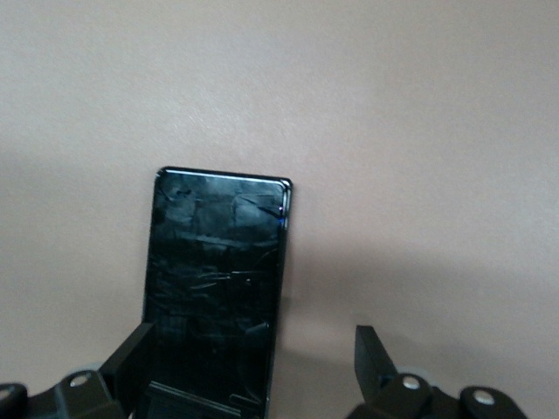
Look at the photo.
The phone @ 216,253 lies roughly 48 millimetres from the fingertips.
